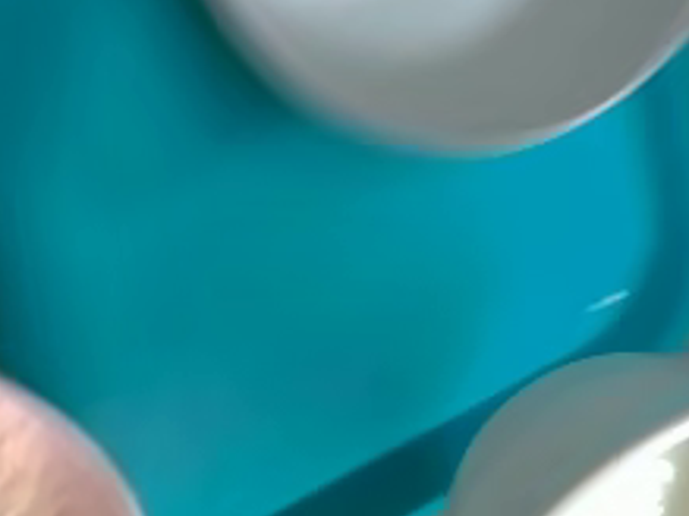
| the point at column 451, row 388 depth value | 26.6 centimeters |
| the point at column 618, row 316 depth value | 27.9 centimeters |
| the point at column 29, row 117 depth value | 21.1 centimeters |
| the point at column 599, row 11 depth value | 22.1 centimeters |
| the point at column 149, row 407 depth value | 23.8 centimeters |
